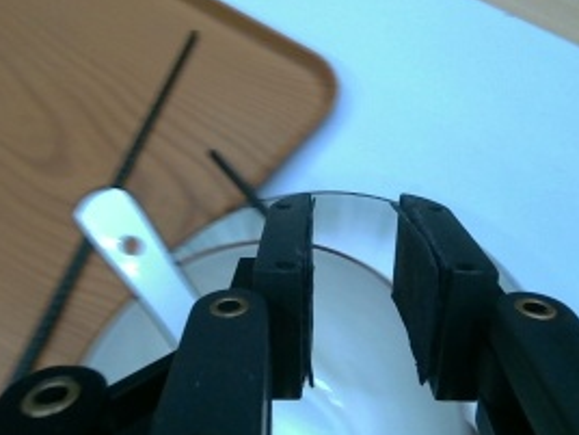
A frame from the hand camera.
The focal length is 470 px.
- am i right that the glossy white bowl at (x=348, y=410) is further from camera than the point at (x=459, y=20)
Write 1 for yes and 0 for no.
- 0
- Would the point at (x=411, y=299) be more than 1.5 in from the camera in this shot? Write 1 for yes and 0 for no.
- 1
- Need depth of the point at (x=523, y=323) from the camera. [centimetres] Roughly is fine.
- 7 cm
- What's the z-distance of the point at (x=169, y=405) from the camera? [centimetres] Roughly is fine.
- 5 cm
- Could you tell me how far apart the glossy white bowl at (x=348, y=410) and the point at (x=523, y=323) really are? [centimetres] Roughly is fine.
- 13 cm
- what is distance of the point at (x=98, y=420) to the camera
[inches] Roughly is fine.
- 2 in
